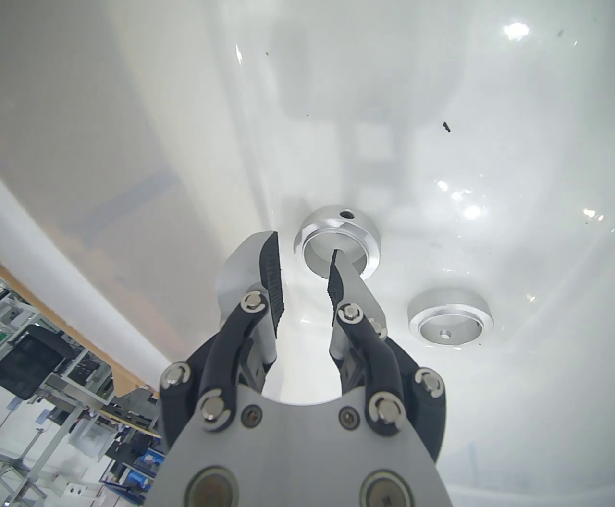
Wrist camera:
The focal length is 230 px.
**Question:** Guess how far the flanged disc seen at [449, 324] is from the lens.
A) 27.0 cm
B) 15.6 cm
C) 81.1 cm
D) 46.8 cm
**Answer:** B

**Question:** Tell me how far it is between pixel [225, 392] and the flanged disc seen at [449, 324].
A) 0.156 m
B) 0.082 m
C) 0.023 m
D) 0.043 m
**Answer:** A

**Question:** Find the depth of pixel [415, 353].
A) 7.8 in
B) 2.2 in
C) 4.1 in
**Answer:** A

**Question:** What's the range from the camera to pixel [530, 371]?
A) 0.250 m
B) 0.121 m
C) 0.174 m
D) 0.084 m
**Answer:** C

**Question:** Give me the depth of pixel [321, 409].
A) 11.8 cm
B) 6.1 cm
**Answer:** B

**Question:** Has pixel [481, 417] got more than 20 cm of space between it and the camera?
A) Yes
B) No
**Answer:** A

